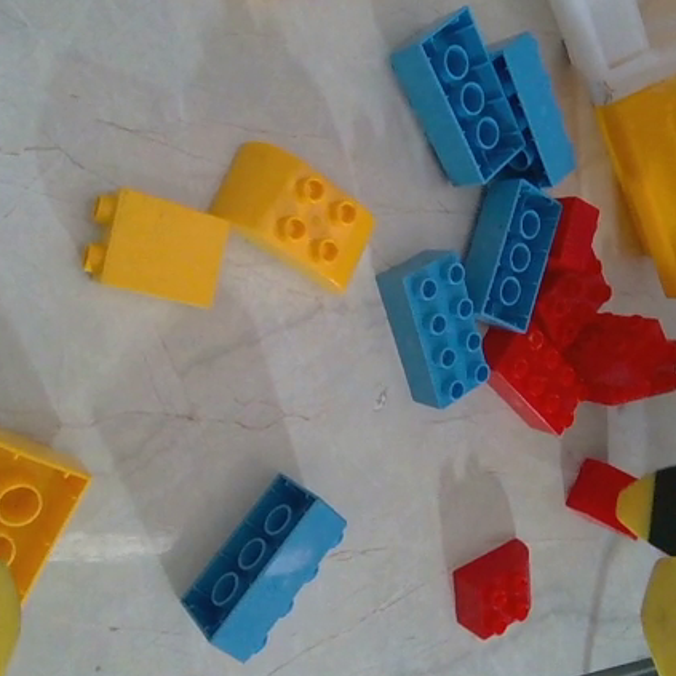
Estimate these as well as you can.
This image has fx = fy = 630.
**Question:** Would the lens need a shorter focus distance for the small red brick at (491, 587) than for the yellow brick at (2, 504)?
**Answer:** no

**Question:** If a plate must go to the left of both the blue brick at (262, 568) and the small red brick at (491, 587) in the image, which one must it go beside, the blue brick at (262, 568) or the small red brick at (491, 587)?
**Answer:** the blue brick

**Question:** Would a person facing the camera see the yellow brick at (2, 504) to the left of the blue brick at (262, 568)?
**Answer:** no

**Question:** Taking max over x of the image's centre point and the yellow brick at (2, 504), which would be picked, the centre or the object?
**Answer:** the centre

**Question:** If the small red brick at (491, 587) slid straight toward the gripper, which way would it move across this image, left or right?
**Answer:** left

